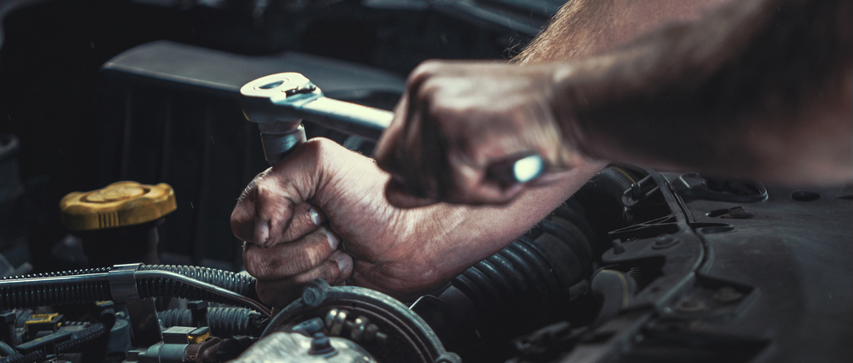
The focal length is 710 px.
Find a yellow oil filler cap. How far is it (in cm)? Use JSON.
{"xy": [116, 206], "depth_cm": 51.2}
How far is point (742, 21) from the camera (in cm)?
26.4
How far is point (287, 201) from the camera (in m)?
0.438
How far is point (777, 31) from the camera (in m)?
0.255
